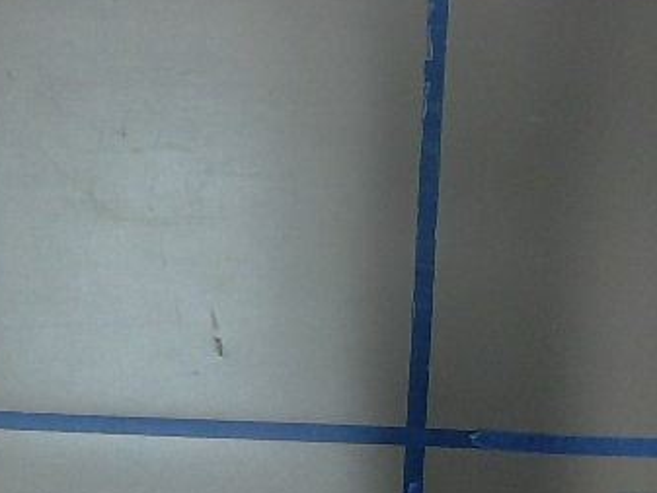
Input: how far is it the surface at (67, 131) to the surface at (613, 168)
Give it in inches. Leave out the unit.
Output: 10.5
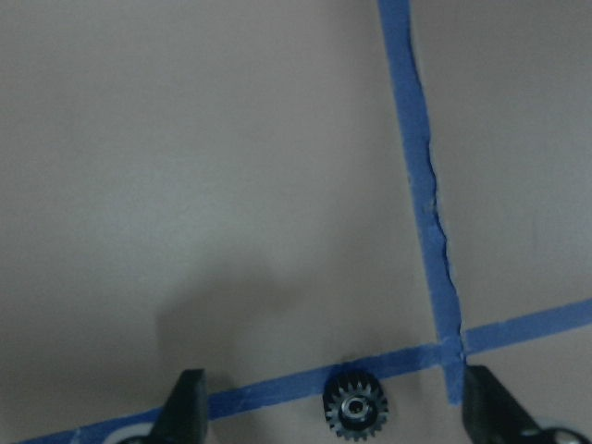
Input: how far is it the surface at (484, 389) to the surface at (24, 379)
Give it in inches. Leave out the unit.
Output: 6.1
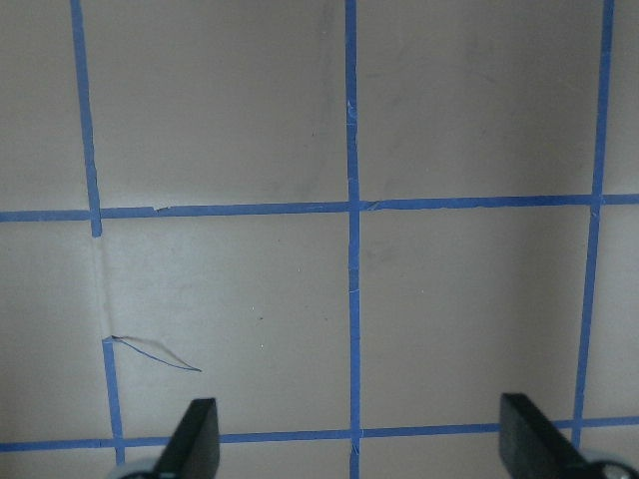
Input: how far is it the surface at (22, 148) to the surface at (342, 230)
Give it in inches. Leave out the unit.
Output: 12.0
